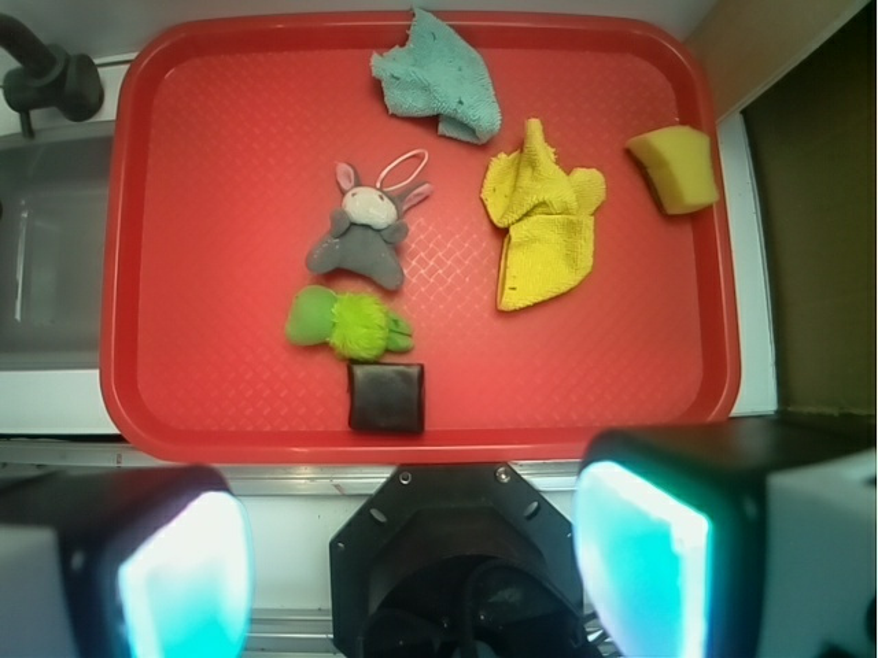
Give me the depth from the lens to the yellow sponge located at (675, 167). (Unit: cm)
26.3

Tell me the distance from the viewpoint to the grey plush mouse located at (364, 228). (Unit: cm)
25.0

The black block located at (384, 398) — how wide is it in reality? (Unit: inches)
1.6

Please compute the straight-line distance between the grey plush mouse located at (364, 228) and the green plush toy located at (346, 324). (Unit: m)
0.055

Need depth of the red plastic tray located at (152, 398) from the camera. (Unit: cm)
27.4

